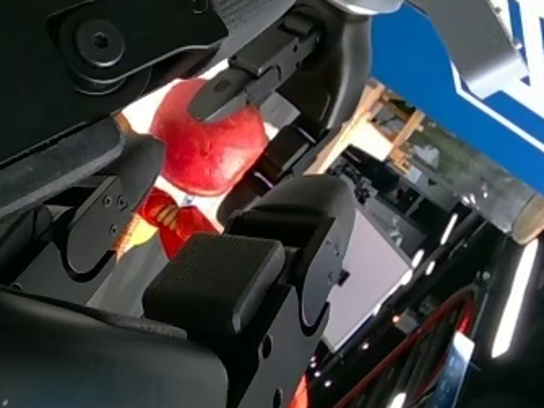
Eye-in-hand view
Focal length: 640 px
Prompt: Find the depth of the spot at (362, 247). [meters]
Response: about 1.699m

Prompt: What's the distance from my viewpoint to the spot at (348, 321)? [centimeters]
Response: about 172.4cm

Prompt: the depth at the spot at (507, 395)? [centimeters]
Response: about 400.4cm

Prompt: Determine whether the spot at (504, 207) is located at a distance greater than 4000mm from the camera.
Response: no

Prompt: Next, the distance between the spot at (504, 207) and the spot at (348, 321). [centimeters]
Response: about 49.2cm

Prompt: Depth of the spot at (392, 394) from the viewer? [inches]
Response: about 196.3in

